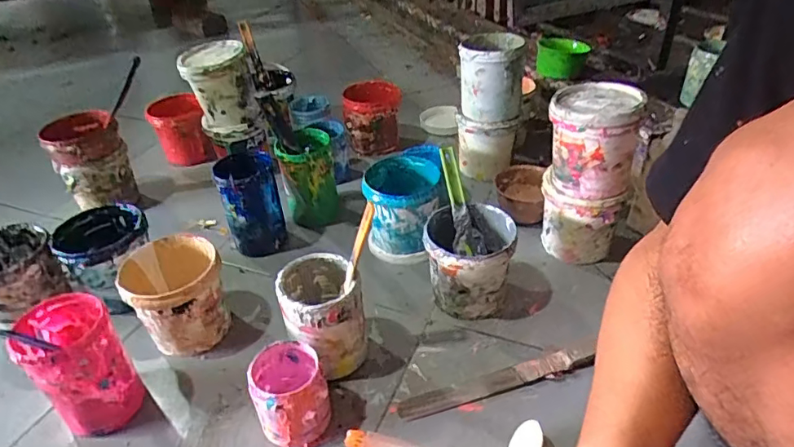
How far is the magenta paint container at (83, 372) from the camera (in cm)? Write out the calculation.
Edges: (41, 301), (108, 434)
Physical span ~ 17.7 cm
Span in pixels = sqrt((108 - 41)**2 + (434 - 301)**2) = 149 px
Focal length ~ 520 px
Distance = focal length * physical span / span in pixels = 520 * 17.7 / 149 = 61.8 cm
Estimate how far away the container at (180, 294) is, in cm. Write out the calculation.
Edges: (173, 234), (173, 355)
Physical span ~ 17.1 cm
Span in pixels = 355 - 234 = 121 px
Distance = focal length * physical span / span in pixels = 520 * 17.1 / 121 = 73.5 cm
